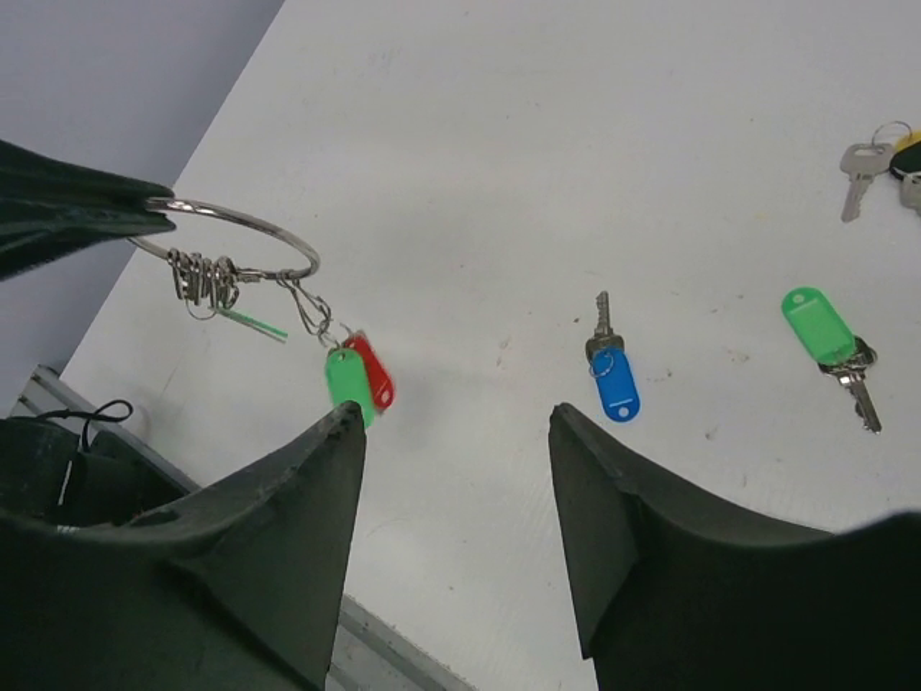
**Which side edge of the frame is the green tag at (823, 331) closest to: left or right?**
right

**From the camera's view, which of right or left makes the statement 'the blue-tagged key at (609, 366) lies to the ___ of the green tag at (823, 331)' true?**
left

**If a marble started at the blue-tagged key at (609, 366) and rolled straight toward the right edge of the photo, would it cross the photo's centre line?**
no

